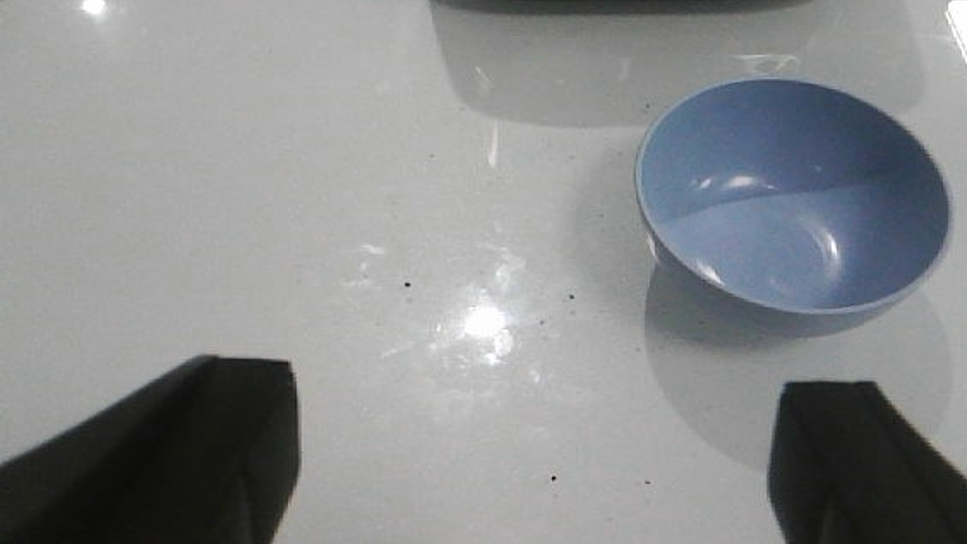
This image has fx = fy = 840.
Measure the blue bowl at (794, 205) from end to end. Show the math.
Real size ~ 13.3 cm
Edges: (636, 163), (943, 247)
Size in the image = sqrt((943 - 636)**2 + (247 - 163)**2) = 318 px
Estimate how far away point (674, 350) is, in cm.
38.2
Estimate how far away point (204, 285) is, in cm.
40.3
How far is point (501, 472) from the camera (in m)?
0.35
